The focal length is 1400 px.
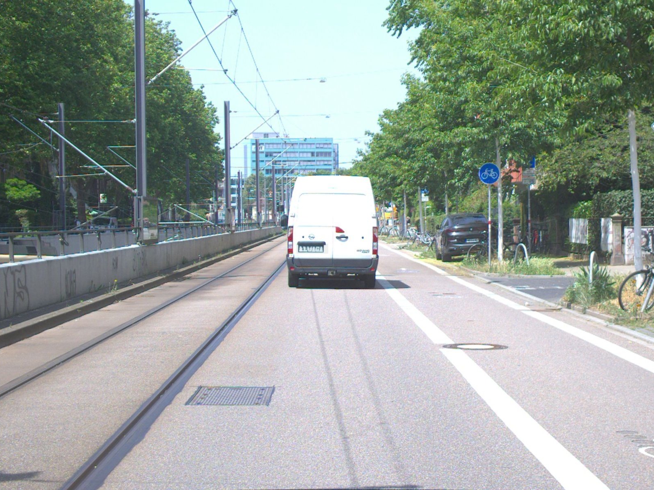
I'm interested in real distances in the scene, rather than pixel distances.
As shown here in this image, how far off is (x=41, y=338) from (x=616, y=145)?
27.8m

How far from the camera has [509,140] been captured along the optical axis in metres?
40.4

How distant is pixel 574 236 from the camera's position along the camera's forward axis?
49.1 meters

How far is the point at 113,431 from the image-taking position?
10099 mm

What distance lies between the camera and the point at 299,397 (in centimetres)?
1197

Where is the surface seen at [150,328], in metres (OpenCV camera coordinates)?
(-2.48, 1.17, 19.67)

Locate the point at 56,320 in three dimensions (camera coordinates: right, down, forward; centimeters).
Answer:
(-373, 104, 1937)

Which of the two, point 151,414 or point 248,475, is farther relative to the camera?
point 151,414

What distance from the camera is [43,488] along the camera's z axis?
7.93 meters

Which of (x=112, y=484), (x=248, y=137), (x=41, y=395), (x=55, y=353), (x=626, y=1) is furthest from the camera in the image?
(x=248, y=137)

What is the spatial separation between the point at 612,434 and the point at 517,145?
29.4m

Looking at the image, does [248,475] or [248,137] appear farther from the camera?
[248,137]

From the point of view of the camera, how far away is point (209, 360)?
50.7 ft

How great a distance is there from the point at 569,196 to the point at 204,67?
63.1 ft

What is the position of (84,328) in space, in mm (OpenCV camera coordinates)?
(-3352, 1157, 19434)

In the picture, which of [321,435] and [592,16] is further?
[592,16]

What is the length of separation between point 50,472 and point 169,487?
0.83 m

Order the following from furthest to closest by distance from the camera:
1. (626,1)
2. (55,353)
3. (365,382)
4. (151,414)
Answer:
(626,1) → (55,353) → (365,382) → (151,414)

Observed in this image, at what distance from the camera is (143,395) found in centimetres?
1213

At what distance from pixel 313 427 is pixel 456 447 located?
1277 millimetres

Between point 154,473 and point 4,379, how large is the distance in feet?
18.1

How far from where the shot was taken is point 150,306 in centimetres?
2451

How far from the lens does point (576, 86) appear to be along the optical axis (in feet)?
71.9
